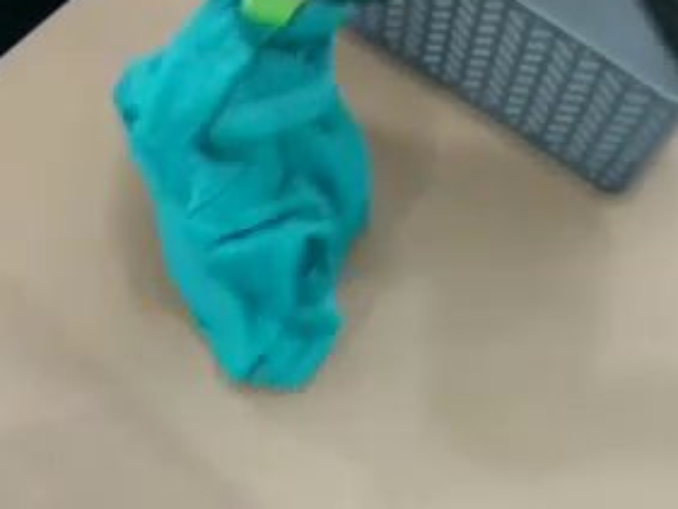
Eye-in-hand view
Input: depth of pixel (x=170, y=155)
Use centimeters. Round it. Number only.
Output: 42
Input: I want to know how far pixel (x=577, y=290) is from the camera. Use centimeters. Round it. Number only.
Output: 56
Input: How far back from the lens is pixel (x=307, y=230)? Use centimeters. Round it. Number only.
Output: 47
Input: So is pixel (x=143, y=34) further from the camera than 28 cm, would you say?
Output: yes
